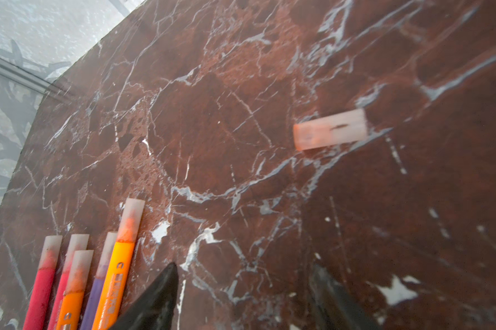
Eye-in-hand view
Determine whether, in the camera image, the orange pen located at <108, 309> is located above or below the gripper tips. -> In the camera image, the orange pen located at <108, 309> is below the gripper tips.
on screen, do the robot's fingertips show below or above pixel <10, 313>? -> In the image, the robot's fingertips are above pixel <10, 313>.
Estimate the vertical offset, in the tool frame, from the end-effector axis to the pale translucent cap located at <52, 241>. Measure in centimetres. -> The up/down offset of the pale translucent cap located at <52, 241> from the tool axis, in the end effector's frame, is 9.6 cm down.
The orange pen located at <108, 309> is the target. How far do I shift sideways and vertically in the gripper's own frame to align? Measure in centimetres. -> The in-plane displacement from the gripper axis to the orange pen located at <108, 309> amounts to 10.6 cm left and 7.8 cm down.
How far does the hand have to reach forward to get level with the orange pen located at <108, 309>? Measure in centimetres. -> Approximately 2.5 cm.
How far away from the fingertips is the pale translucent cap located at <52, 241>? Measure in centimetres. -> About 27.3 cm straight-line.
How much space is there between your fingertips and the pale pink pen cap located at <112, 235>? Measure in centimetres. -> Around 13.9 cm to the pale pink pen cap located at <112, 235>.
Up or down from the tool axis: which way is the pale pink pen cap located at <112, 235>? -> For pointing at the pale pink pen cap located at <112, 235>, the required vertical shift in the end effector's frame is down.
